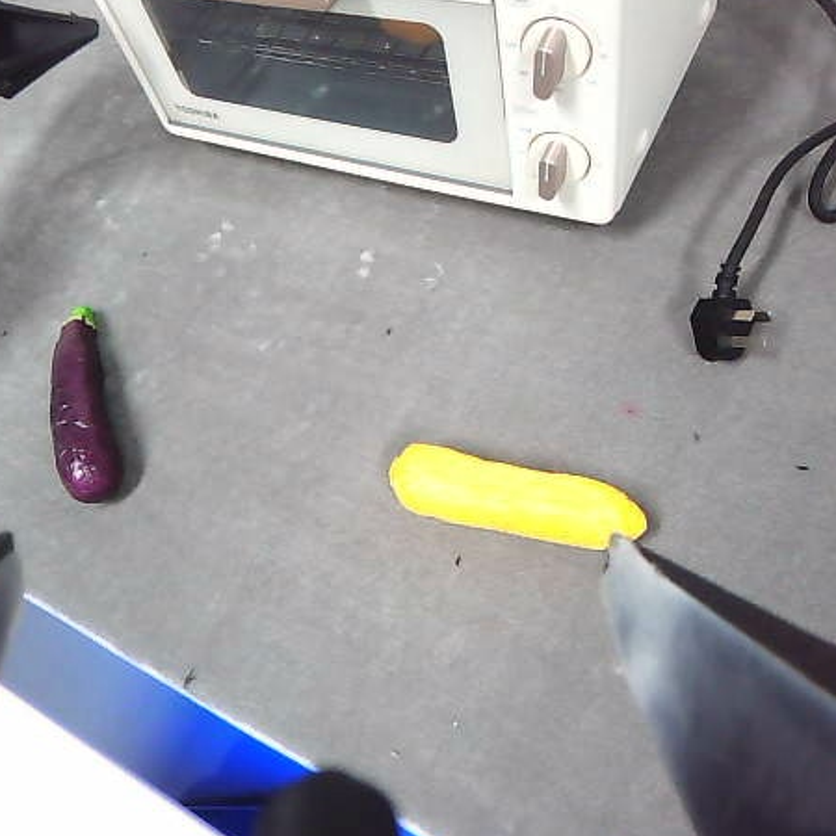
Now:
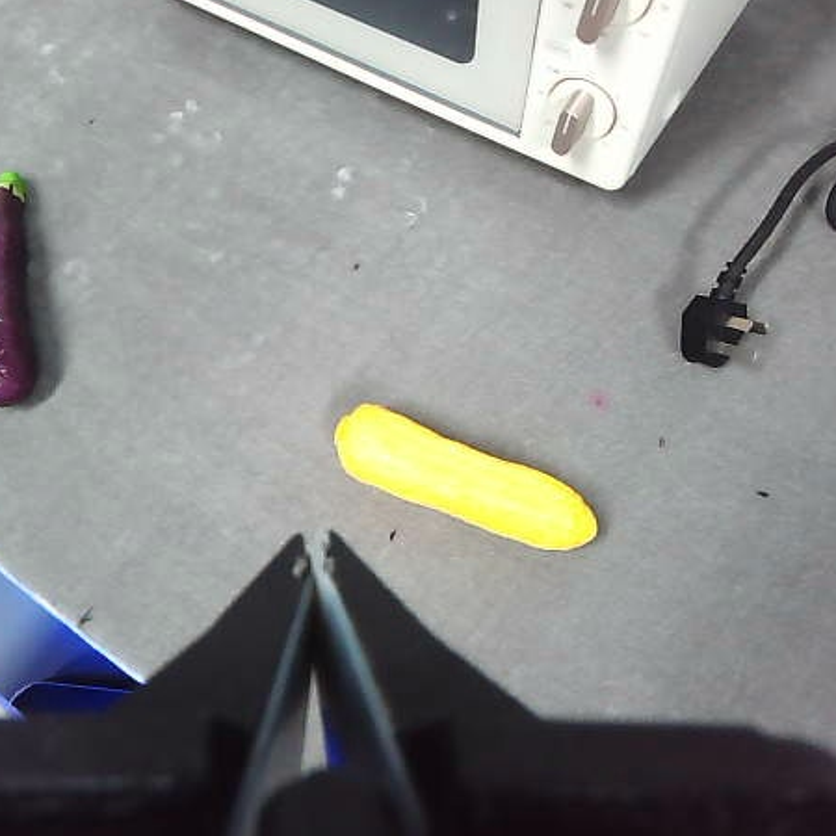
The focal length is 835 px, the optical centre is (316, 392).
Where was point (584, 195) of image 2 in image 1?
[583, 235]
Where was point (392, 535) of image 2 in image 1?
[458, 561]
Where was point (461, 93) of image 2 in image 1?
[456, 169]
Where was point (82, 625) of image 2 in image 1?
[187, 685]
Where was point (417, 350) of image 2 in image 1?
[454, 393]
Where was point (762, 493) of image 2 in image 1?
[801, 467]
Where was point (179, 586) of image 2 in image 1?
[270, 636]
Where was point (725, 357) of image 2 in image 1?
[739, 350]
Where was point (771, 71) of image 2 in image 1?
[736, 100]
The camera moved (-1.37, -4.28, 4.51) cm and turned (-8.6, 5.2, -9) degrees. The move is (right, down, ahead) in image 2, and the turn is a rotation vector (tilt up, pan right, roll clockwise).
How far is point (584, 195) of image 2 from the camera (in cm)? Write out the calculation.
Match in image 1: (583, 235)
Lens distortion: small
Corrected for the turn = (583, 235) rotated by (8.6, -5.2, 9) degrees = (541, 146)
Parallax in y = 146 - 195 = -49 px
Pixels from centre = 146 - 392 = -246 px
Depth = (focal length * move down - pixels from centre * move ahead) / parallax = (835 * (-4.28) - (-246) * 4.51) / (-49) = (-3573.8 - (-1109.46)) / (-49) = -2464.34 / (-49) = 50.3 cm
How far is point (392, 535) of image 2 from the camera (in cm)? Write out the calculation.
Match in image 1: (458, 561)
Lens distortion: small
Corrected for the turn = (458, 561) rotated by (8.6, -5.2, 9) degrees = (362, 446)
Parallax in y = 446 - 535 = -89 px
Pixels from centre = 446 - 392 = 54 px
Depth = (focal length * move down - pixels from centre * move ahead) / parallax = (835 * (-4.28) - 54 * 4.51) / (-89) = (-3573.8 - 243.54) / (-89) = -3817.34 / (-89) = 42.9 cm
